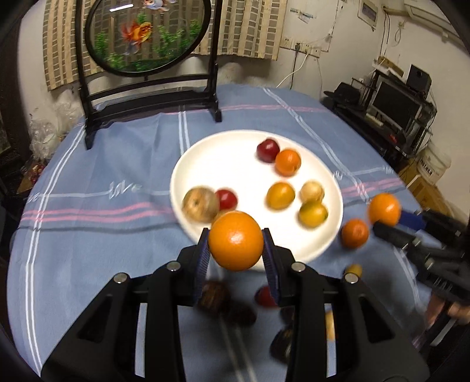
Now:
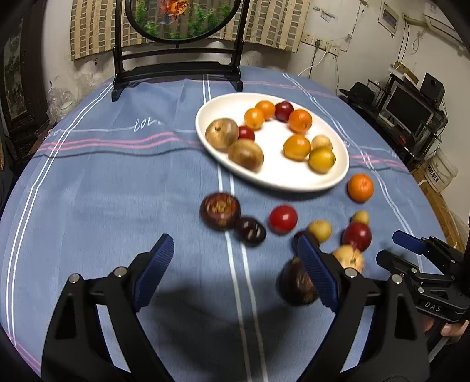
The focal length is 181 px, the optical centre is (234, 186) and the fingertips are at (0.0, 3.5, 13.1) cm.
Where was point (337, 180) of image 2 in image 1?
[331, 239]
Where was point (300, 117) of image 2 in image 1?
[287, 160]
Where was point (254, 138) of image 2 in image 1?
[236, 203]
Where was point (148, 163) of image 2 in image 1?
[130, 242]
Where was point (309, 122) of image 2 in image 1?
[298, 163]
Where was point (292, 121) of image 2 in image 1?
[278, 162]
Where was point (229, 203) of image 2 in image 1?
[218, 290]
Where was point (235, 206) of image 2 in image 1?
[224, 293]
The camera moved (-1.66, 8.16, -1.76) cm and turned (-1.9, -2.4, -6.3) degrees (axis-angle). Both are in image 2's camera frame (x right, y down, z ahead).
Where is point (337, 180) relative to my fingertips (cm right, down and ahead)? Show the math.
Match in image 1: (331, 239)
Lens distortion: too large to triangulate
Estimated depth ≈ 20.7 cm
Right of the camera ≈ 13.2 cm
Down from the camera ≈ -0.8 cm
Offset = (right, down, depth) − fingertips = (13.2, -0.8, 20.7) − (0.0, 3.5, 13.1) = (13.2, -4.3, 7.6) cm
Between the fingers? no
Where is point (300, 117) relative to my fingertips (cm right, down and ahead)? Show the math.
Match in image 1: (287, 160)
Lens distortion: too large to triangulate
Estimated depth ≈ 29.1 cm
Right of the camera ≈ 11.6 cm
Down from the camera ≈ -12.3 cm
Offset = (right, down, depth) − fingertips = (11.6, -12.3, 29.1) − (0.0, 3.5, 13.1) = (11.6, -15.8, 16.0) cm
Between the fingers? no
